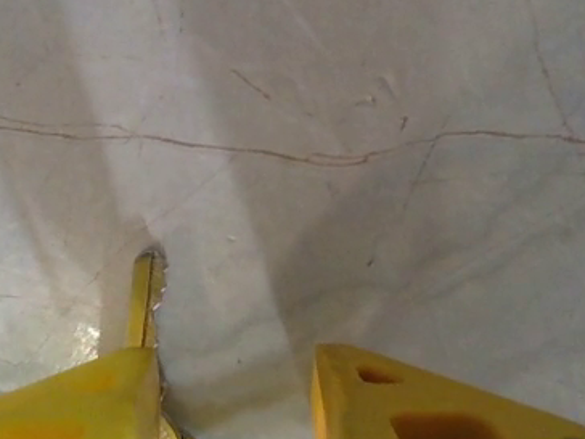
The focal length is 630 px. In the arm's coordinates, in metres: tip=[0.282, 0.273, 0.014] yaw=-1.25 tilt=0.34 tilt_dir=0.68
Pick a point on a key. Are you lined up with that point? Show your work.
Key: at (143, 295)
Spot straight below the gripper: (236, 371)
Gap right in the image ≈ -0.014 m
Gap up in the image ≈ 0.012 m
Image right, in the arm's axes = (cos(yaw), sin(yaw)) = (cos(-1.25), sin(-1.25)) = (0.315, -0.949)
Image up, in the arm's axes = (-sin(yaw), cos(yaw)) = (0.949, 0.315)
Move = gap right × image right + gap up × image up = -0.014 × (0.315, -0.949) + 0.012 × (0.949, 0.315) = (0.007, 0.017) m
New position = tip + move = (0.282, 0.273) + (0.007, 0.017) = (0.289, 0.290) m
Distance to move = √(0.007² + 0.017²) = 0.018 m
Lined up (within 0.02 m)? 0.018 < 0.02, so yes
